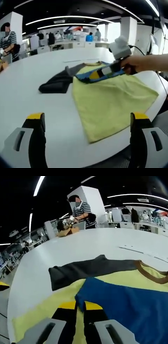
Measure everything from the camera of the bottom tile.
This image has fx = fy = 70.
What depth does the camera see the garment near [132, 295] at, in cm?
Estimated at 11.1 centimetres.

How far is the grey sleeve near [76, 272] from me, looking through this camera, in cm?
Estimated at 21.7 centimetres.

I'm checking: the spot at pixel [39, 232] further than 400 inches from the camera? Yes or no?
No.

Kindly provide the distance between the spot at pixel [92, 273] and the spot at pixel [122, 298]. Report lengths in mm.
Somewhere around 110 millimetres.

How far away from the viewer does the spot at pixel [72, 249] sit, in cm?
That's 43.5 centimetres.

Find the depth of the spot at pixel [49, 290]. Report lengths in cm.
It's about 17.9 centimetres away.

